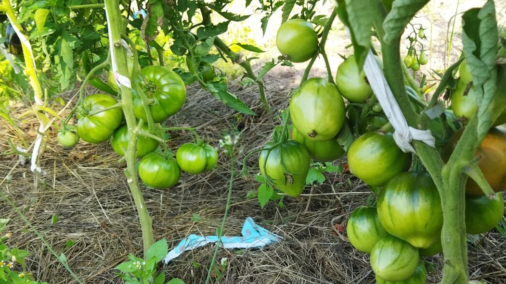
### Estimate, in the real 3D scene, the distance from the green tomato located at x=411, y=209 to the thick green stem located at x=125, y=91.
18.5 inches

### Give me the range from the camera to the green tomato located at x=411, y=209.
27.8 inches

### Measure how far the cluster of green tomatoes located at x=160, y=107 and the spot at x=339, y=222 are from each other.
13.0 inches

### Find the distance between the thick green stem located at x=125, y=91 and the camera.
39.3 inches

### If I'm looking through this camera, how far away is the spot at x=325, y=211?
44.6 inches

### How far is the spot at x=339, y=222 from where the picture was taken?
43.6 inches

### How far is the cluster of green tomatoes located at x=160, y=107 from me, looking through this camera?
43.3 inches

